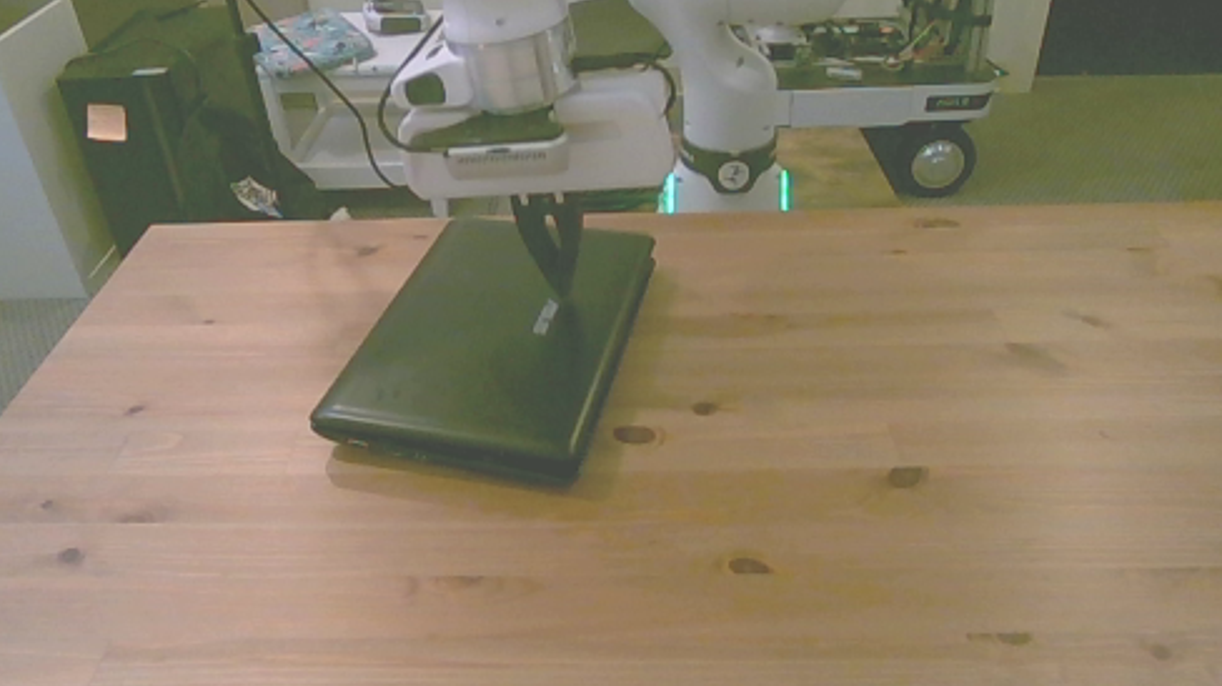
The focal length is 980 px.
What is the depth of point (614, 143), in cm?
68.7
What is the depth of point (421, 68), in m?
0.688
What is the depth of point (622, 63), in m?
0.665
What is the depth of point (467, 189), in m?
0.734
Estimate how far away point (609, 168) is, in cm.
69.9
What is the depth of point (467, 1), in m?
0.625
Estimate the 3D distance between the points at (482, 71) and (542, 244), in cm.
15.9
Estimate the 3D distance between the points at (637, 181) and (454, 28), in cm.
16.5
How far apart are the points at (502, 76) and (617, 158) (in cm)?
10.3
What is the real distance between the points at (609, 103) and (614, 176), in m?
0.056
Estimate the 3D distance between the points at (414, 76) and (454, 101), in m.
0.036
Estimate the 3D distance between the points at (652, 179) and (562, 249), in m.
0.101
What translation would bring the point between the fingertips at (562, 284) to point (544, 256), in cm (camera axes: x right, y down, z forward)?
-1.3, -2.1, -2.6
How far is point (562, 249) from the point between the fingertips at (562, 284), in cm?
4.3
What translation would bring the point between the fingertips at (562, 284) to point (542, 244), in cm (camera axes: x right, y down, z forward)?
-1.5, -3.1, -3.2
